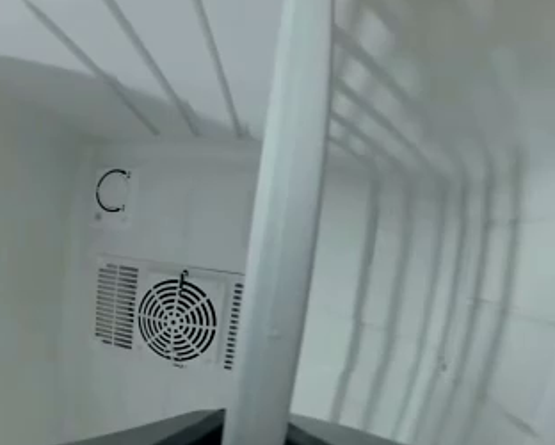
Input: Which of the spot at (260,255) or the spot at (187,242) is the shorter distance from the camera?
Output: the spot at (260,255)
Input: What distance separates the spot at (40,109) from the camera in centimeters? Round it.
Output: 17 centimeters
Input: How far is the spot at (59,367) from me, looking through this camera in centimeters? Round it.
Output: 20 centimeters
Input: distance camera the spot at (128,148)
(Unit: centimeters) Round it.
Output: 25 centimeters
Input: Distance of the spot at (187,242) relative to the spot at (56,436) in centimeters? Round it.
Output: 27 centimeters
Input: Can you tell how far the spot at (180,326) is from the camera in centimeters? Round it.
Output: 23 centimeters
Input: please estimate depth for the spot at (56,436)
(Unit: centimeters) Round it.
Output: 17 centimeters
